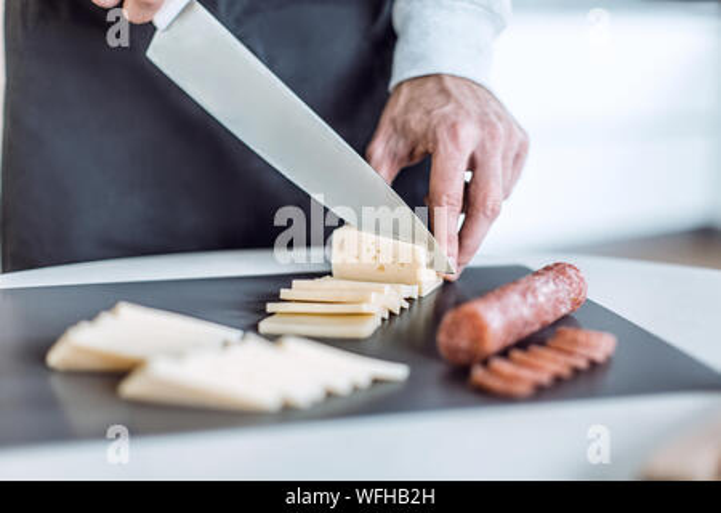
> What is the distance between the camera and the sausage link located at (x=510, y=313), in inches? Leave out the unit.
30.1
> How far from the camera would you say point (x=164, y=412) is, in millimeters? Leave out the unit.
689
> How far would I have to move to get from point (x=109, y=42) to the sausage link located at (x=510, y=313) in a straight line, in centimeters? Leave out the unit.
44.7
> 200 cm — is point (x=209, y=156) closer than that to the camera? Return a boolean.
true
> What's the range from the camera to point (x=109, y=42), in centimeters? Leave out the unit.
105.3
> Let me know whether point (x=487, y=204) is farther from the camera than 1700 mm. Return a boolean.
false
